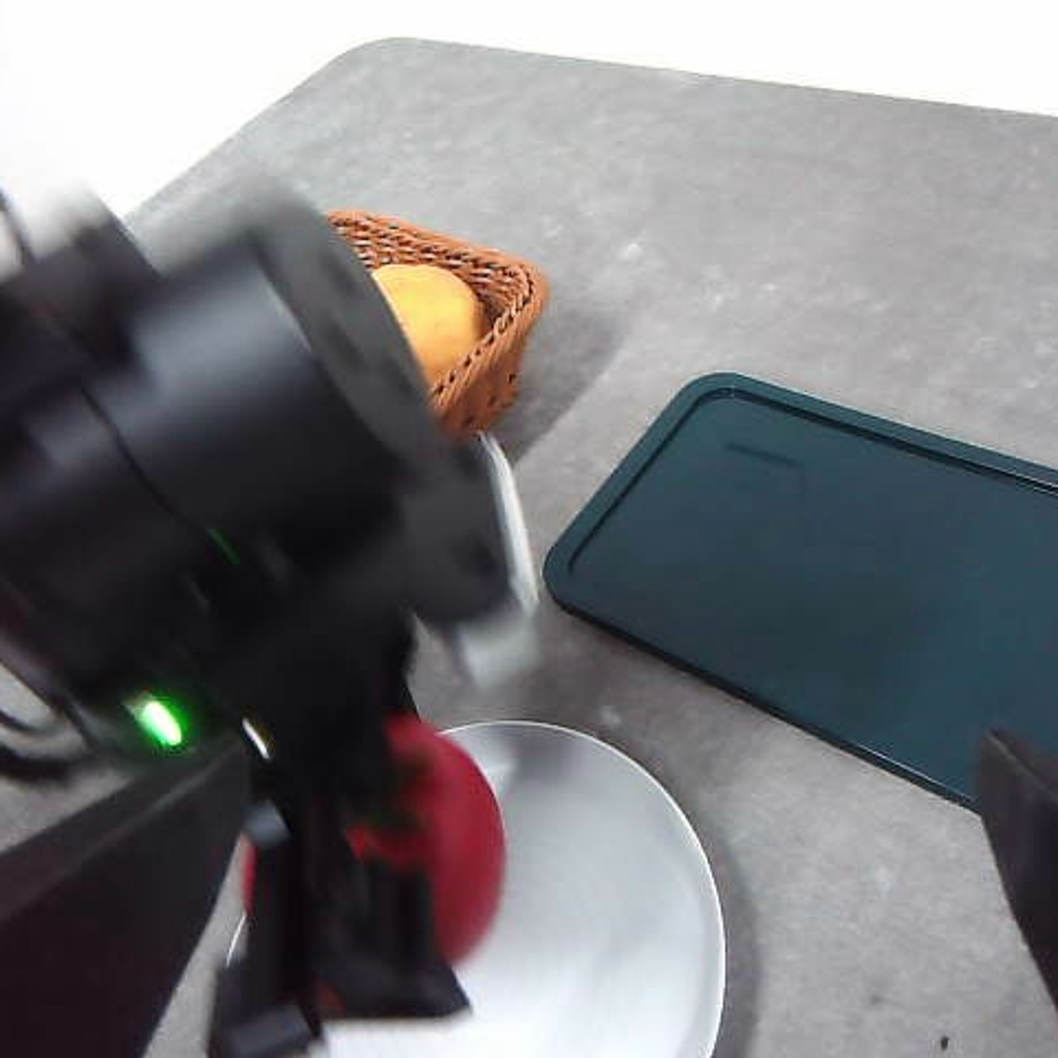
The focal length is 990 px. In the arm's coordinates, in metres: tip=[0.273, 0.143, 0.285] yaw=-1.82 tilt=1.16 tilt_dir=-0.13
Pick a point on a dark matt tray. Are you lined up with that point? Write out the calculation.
Dark matt tray: at (889, 585)
Going straight down, the gripper lands: below the image
Offset right in the image: about 0.063 m
Offset up in the image: about 0.215 m
Image right, in the arm's axes = (cos(yaw), sin(yaw)) = (cos(-1.82), sin(-1.82)) = (-0.247, -0.969)
Image up, in the arm's axes = (-sin(yaw), cos(yaw)) = (0.969, -0.247)
Move = offset right * image right + offset up * image up = 0.063 * (-0.247, -0.969) + 0.215 * (0.969, -0.247) = (0.193, -0.114) m
New position = tip + move = (0.273, 0.143) + (0.193, -0.114) = (0.466, 0.029) m
Distance to move = sqrt(0.193^2 + (-0.114)^2) = 0.224 m
Lined up (within 0.02 m)? 0.224 >= 0.02, so no
